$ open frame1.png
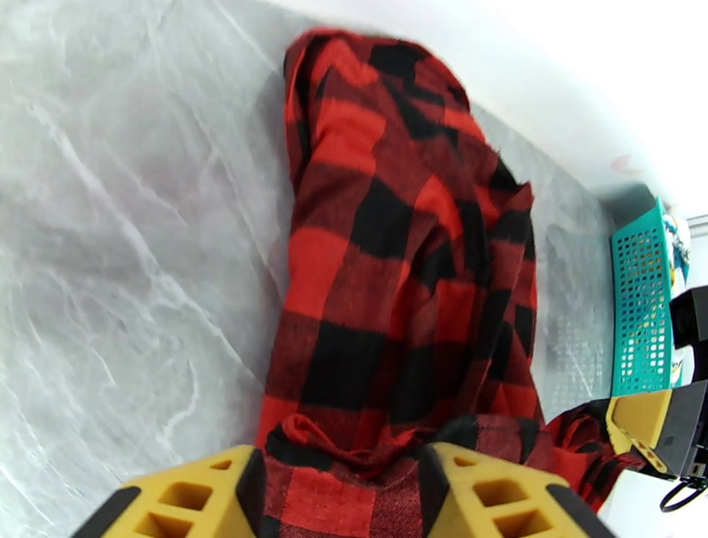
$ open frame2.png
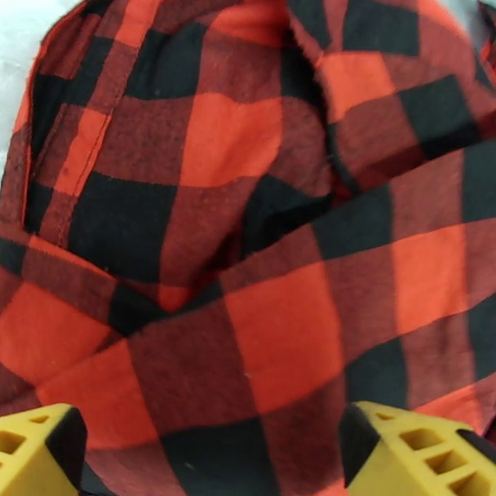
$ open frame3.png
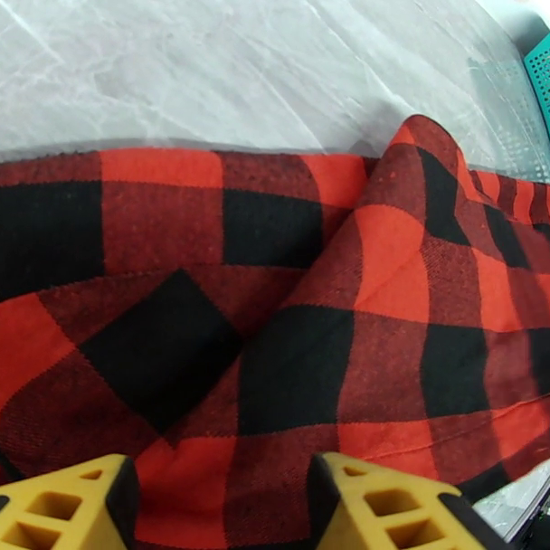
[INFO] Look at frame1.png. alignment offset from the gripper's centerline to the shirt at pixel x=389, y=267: Right: 21 millimeters, then up: 5 millimeters.
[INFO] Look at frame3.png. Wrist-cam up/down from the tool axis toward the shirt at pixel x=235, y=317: Up.
